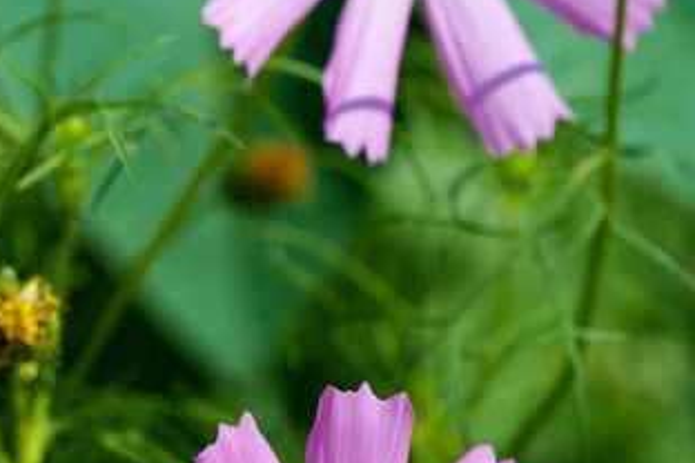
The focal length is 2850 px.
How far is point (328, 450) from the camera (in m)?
0.42
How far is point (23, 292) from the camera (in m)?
0.47
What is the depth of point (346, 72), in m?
0.48
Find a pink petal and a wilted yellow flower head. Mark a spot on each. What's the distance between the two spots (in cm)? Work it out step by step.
Pink petal: pixel (370, 52), depth ≈ 48.1 cm
Wilted yellow flower head: pixel (18, 319), depth ≈ 46.7 cm
Offset in the image plane ≈ 7.4 cm
Depth offset = 48.1 - 46.7 = 1.4 cm
Total distance = √(offset in the image plane² + depth offset²) = √(7.4² + 1.4²) = 7.5 cm
